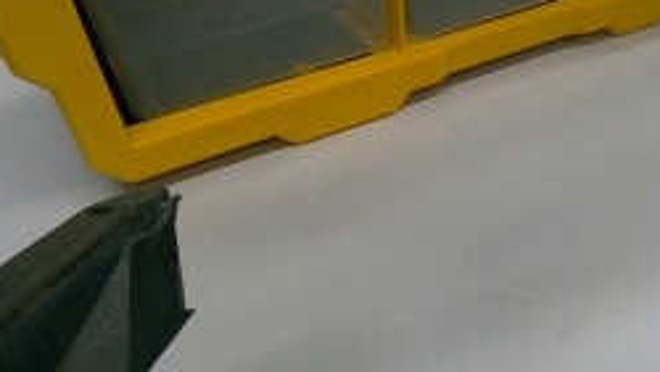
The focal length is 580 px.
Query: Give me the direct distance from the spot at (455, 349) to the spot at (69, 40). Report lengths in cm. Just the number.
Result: 16
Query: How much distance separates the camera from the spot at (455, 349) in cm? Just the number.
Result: 16
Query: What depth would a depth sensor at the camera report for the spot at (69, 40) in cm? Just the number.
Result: 20
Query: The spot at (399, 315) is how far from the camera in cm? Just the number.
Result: 17
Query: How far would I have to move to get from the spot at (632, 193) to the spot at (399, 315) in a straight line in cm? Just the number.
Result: 10
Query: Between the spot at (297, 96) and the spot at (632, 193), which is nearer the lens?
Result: spot at (632, 193)
